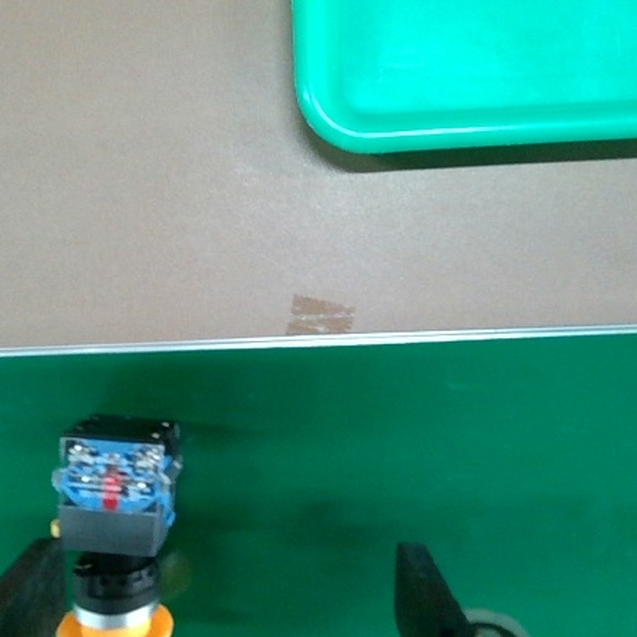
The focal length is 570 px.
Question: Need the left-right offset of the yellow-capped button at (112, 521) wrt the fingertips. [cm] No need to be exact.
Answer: Left: 4 centimeters

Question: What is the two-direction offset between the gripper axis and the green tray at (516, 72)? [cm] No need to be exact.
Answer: Right: 12 centimeters; up: 17 centimeters

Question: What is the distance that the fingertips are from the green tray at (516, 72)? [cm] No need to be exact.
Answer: Roughly 24 centimeters

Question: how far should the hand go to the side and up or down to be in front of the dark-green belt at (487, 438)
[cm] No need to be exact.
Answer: Right: 9 centimeters; up: 2 centimeters

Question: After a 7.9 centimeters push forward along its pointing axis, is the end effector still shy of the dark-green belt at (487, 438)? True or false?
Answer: False

